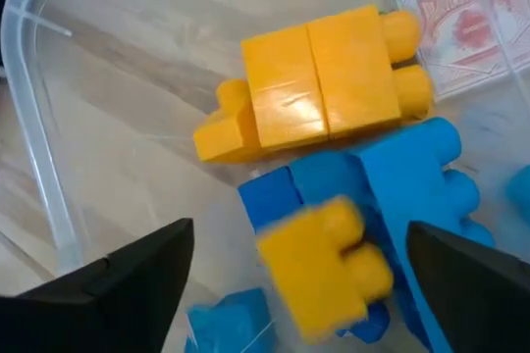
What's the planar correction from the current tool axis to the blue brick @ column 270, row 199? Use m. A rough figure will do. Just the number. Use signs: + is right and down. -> [-0.01, 0.03]
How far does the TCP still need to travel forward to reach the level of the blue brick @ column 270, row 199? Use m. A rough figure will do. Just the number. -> 0.10
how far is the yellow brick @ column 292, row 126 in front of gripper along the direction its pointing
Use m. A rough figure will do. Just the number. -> 0.08
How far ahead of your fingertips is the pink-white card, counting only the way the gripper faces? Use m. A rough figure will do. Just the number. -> 0.11
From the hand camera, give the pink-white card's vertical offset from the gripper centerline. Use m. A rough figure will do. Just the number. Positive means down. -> -0.06
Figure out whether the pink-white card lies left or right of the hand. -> right
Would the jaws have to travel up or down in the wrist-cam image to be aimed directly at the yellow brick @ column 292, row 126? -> up
